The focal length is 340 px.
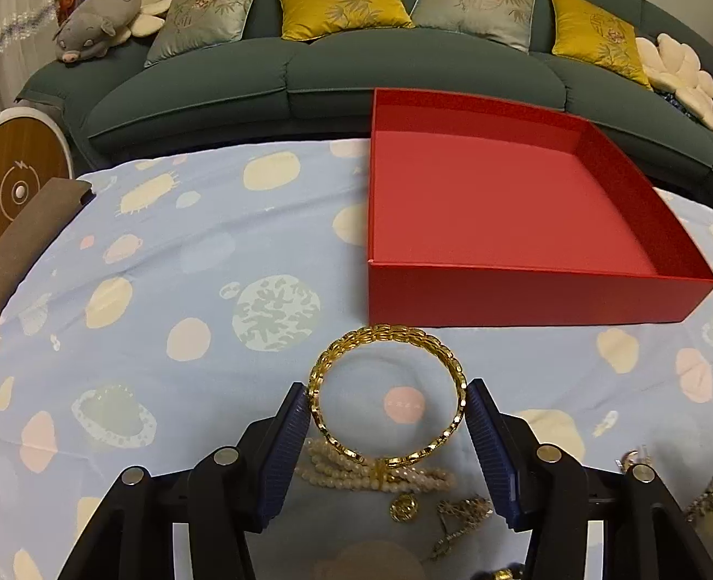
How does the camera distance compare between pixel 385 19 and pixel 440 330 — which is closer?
pixel 440 330

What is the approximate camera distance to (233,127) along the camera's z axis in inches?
31.25

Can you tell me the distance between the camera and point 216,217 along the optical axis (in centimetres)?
24.5

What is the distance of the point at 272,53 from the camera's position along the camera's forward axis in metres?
0.717

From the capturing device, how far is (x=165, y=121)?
731mm

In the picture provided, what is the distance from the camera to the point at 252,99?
71.1 cm

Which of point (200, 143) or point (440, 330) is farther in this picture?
point (200, 143)

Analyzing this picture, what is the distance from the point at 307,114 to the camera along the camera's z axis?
2.505 feet

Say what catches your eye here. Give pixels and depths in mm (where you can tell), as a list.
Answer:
- red box (525,288): 145 mm
- pearl bracelet (374,479)
- gold bangle (388,392)

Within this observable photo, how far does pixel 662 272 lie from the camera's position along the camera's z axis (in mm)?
189

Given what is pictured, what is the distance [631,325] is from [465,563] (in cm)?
18.0

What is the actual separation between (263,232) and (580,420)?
229 mm

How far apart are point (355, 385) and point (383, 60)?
777 mm

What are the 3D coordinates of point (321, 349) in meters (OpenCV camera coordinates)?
(-0.018, 0.030, 0.172)

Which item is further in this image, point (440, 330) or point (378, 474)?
point (440, 330)

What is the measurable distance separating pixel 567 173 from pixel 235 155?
13.26 inches

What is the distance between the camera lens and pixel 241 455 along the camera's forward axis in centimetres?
7.2

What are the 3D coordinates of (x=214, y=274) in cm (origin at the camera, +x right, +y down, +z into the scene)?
(-9.3, -1.0, 20.7)
